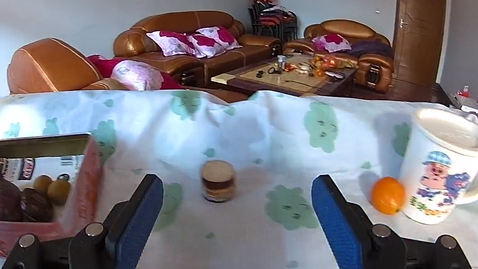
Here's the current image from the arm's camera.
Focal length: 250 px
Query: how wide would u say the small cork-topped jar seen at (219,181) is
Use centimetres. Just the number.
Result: 3.3
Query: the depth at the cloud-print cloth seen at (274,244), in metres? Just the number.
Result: 0.190
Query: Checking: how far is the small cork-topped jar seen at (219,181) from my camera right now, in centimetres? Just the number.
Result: 22.9
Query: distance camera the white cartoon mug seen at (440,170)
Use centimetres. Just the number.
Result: 16.7
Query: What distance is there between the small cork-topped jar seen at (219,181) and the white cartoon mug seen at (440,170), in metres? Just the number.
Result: 0.207
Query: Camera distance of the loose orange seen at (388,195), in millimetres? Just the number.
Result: 206
